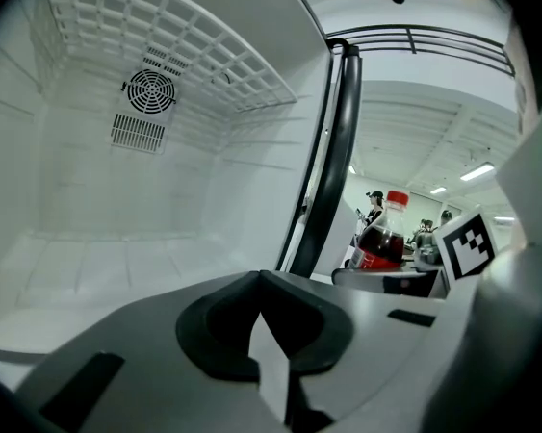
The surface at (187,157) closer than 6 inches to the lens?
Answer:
No
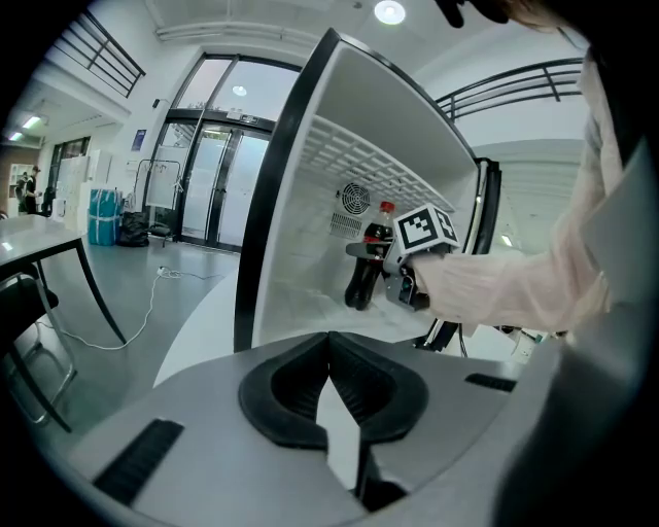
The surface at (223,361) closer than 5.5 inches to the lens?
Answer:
Yes
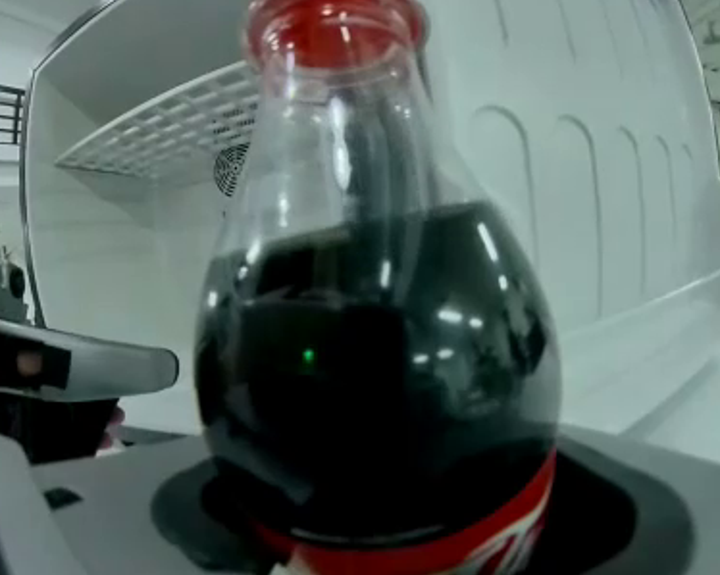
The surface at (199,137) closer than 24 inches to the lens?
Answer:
Yes
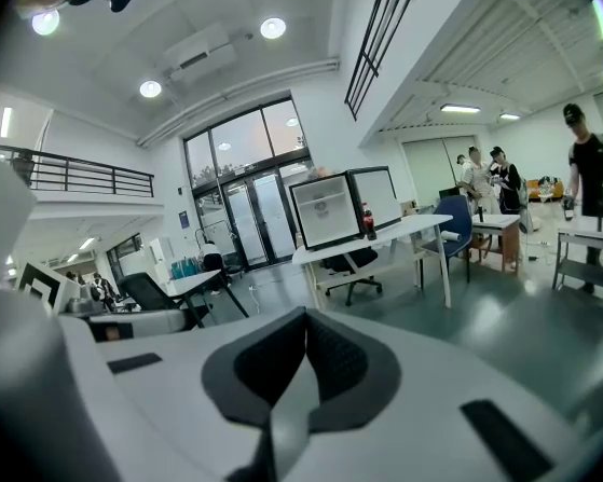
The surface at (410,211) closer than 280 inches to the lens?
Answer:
Yes
